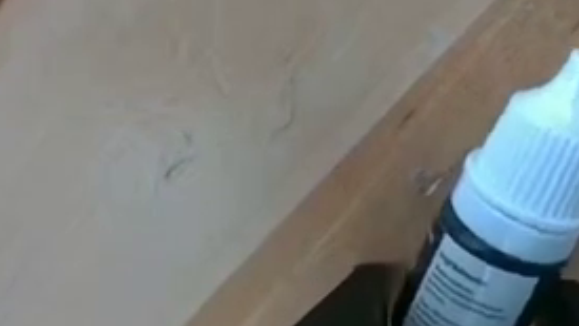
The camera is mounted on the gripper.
Operator: Measure the straight-line distance from the surface at (257, 93) to the surface at (175, 15).
Robot: About 0.014 metres
Operator: How far is the surface at (175, 15) from where the picture was taken?
Robot: About 0.089 metres
Operator: Check the photo: how much farther is the surface at (154, 238) than the surface at (552, 150)?
Robot: About 0.032 metres
Operator: What's the z-distance of the surface at (445, 263) from the camera?
Robot: About 0.087 metres
Operator: Depth estimate for the surface at (257, 93), please.
Robot: About 0.093 metres
